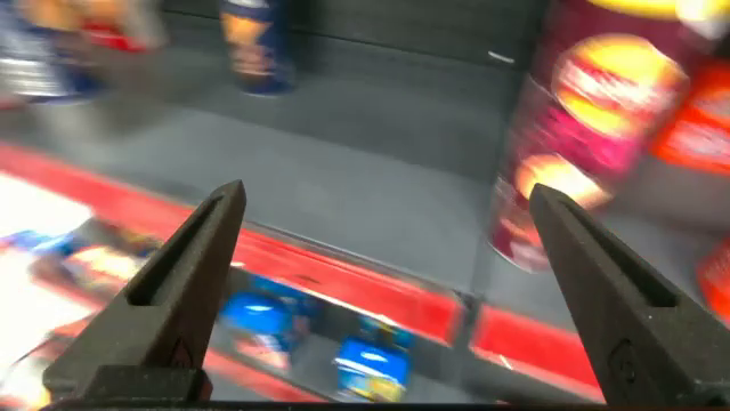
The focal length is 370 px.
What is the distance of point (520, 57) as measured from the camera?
1.705 ft

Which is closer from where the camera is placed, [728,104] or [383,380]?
[728,104]

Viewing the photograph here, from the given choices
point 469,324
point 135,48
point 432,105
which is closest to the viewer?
point 469,324

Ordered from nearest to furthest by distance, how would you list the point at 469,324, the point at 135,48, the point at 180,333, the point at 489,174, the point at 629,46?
the point at 180,333 < the point at 629,46 < the point at 469,324 < the point at 489,174 < the point at 135,48

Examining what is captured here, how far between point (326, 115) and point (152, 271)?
15.33 inches

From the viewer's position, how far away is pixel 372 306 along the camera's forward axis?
1.041 ft

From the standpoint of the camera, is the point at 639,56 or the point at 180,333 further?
the point at 639,56

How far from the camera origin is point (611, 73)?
19.4 centimetres

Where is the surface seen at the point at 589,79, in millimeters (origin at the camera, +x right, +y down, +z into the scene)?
(123, -69, 202)

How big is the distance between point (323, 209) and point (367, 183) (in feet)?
0.18

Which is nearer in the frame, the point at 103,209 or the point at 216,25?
the point at 103,209

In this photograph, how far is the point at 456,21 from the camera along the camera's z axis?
51.1 centimetres

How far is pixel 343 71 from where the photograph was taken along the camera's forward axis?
522 mm

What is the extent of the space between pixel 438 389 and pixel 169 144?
545 mm

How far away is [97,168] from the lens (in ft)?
1.24

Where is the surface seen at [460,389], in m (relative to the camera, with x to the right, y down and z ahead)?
(0.162, 0.305, 0.616)

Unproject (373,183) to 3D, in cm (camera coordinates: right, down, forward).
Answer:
(1.1, -2.2, 37.2)

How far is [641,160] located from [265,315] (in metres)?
0.51

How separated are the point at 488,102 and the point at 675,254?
25.6 centimetres

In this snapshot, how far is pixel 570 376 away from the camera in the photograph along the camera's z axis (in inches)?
10.87

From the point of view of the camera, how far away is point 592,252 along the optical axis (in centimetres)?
9.2

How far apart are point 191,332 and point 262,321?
0.50 metres

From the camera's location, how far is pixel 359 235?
329 mm
